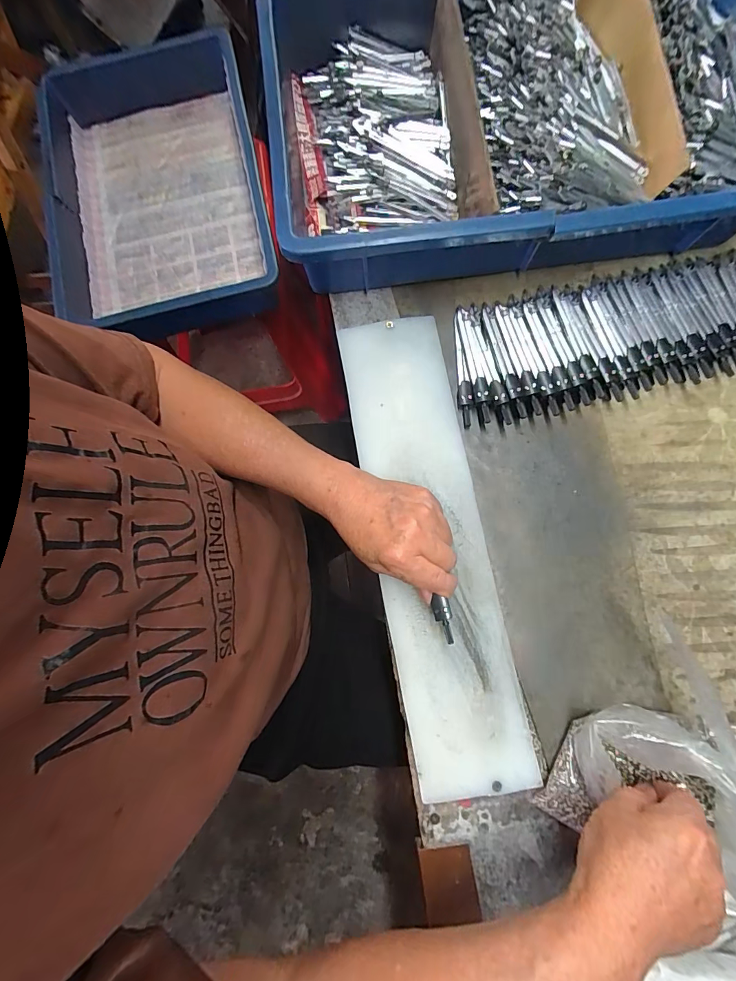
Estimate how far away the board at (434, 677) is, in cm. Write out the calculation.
Edges: (388, 319), (483, 797)
Actual size: about 41.5 cm
Apparent size = sqrt((483 - 388)^2 + (797 - 319)^2) = 487 px
Focal length: about 410 px
Depth = focal length * actual size / apparent size = 410 * 41.5 / 487 = 34.9 cm
